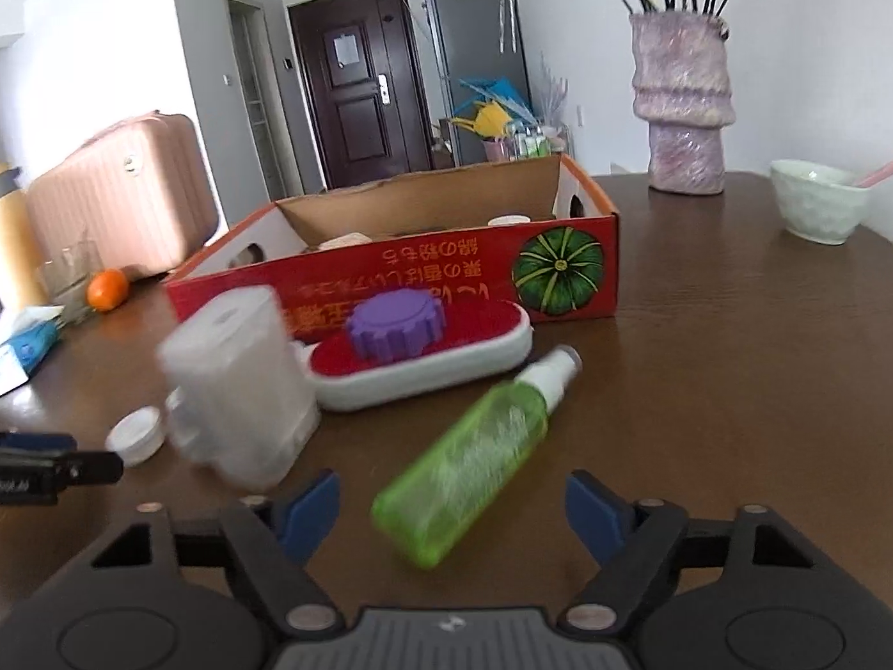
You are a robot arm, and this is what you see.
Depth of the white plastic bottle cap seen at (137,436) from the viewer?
The range from the camera to the white plastic bottle cap seen at (137,436) is 0.243 m.
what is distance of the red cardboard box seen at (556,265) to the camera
The distance between the lens and the red cardboard box seen at (556,265) is 0.281 m.
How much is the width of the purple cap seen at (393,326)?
The purple cap seen at (393,326) measures 0.051 m across.
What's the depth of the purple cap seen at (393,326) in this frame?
The purple cap seen at (393,326) lies at roughly 0.243 m from the camera.
